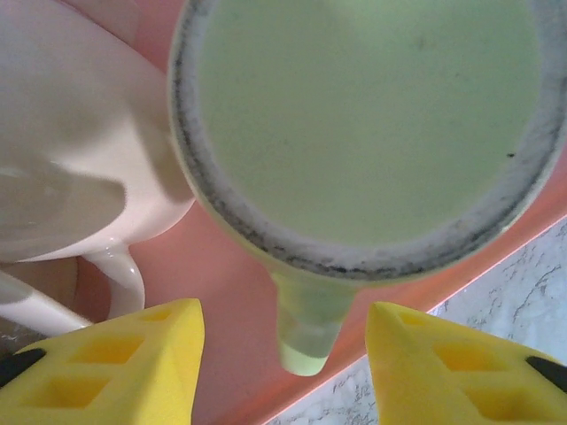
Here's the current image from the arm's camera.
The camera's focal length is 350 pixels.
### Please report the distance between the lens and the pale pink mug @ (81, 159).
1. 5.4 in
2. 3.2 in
2

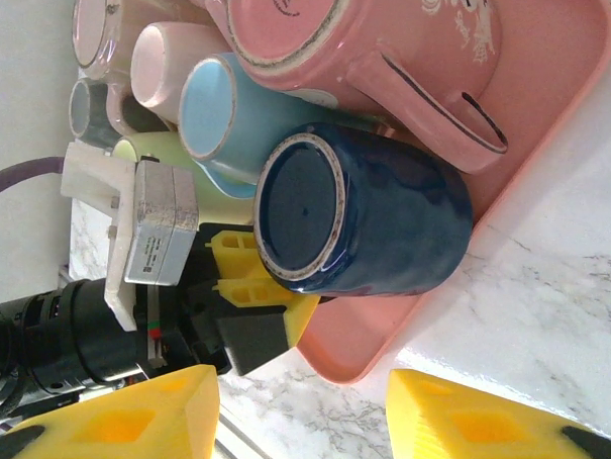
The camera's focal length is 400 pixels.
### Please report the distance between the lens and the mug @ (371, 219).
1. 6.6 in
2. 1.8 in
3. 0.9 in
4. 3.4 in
1

